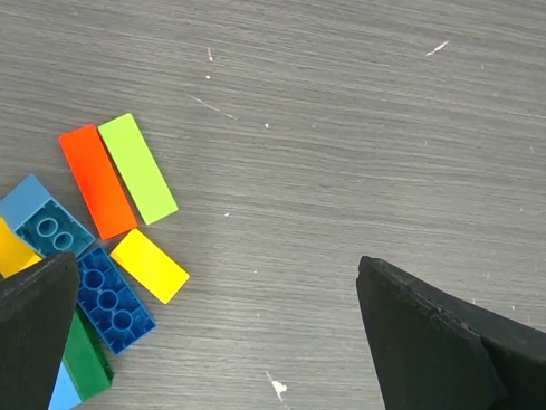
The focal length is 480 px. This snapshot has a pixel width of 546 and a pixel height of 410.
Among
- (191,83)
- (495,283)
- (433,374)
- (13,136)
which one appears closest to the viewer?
(433,374)

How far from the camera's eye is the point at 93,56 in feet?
1.090

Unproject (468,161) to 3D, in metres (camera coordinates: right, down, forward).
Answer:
(0.153, -0.035, 0.398)

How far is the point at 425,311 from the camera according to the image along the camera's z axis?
10.3 centimetres

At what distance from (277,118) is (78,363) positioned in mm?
217

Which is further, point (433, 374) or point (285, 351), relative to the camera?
point (285, 351)

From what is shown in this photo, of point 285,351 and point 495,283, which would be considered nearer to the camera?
point 285,351

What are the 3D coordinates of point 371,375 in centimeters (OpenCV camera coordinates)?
(7.1, 12.5, 36.1)

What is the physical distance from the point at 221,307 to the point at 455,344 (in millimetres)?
261

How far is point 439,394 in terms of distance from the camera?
97mm

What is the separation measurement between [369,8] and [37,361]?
366 mm

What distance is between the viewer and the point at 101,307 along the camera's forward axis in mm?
297

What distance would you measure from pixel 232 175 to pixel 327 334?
13.4 cm

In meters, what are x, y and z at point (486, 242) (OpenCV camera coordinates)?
(0.166, 0.030, 0.395)

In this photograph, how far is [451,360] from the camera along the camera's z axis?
9.2 centimetres

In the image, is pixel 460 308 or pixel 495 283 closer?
pixel 460 308

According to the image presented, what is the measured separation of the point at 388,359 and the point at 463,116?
1.055 ft

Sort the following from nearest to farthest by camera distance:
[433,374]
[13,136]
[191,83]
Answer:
[433,374]
[13,136]
[191,83]

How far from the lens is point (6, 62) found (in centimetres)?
31.6

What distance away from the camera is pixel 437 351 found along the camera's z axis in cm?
9.8

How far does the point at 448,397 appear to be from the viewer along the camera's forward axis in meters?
0.093

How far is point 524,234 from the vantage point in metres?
0.405

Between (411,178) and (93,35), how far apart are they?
261mm
